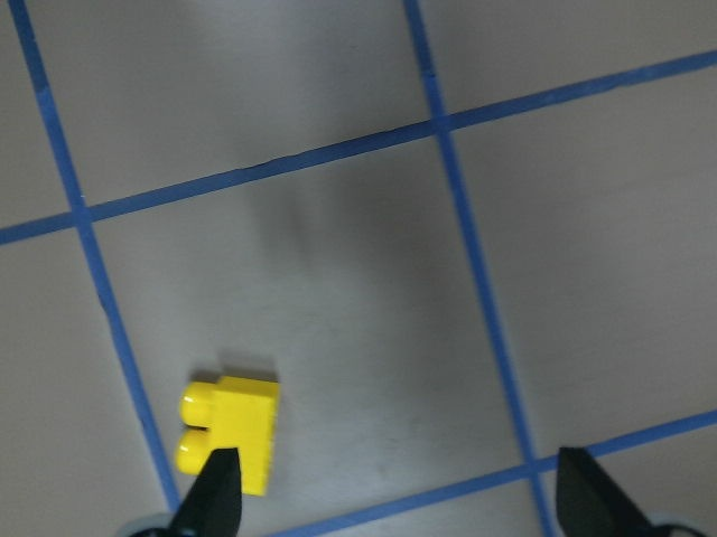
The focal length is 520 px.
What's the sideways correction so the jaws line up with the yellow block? 9.1 centimetres left
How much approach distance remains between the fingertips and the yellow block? 14.7 centimetres
